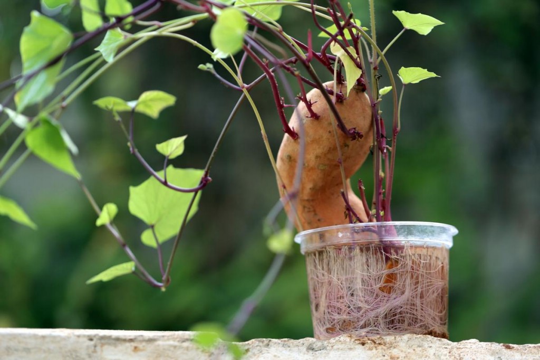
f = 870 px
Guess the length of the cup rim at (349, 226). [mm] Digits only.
118
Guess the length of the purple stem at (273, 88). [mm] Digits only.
83
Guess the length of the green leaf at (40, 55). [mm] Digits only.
56
